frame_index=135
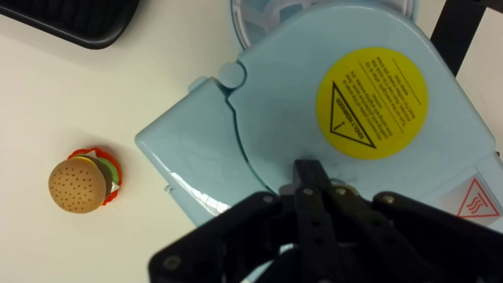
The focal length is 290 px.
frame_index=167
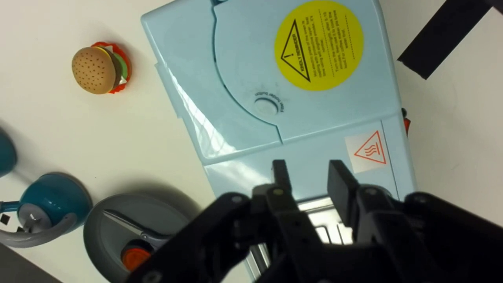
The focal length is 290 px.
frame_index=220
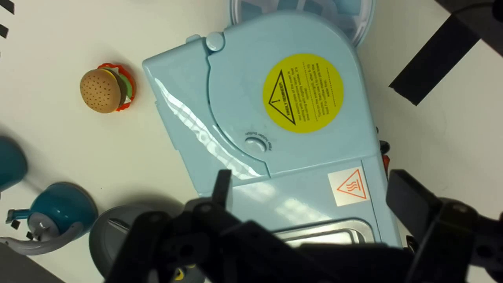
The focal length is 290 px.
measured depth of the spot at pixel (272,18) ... 223 millimeters
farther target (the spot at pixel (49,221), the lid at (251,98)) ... the spot at pixel (49,221)
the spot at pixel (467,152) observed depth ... 438 millimeters
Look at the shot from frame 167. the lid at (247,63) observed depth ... 228 millimeters
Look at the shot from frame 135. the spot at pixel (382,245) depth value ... 87 millimeters
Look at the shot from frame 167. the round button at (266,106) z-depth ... 237 millimeters
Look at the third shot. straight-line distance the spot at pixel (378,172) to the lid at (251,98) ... 129 millimeters
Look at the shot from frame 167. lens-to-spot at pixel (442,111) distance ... 422 millimeters
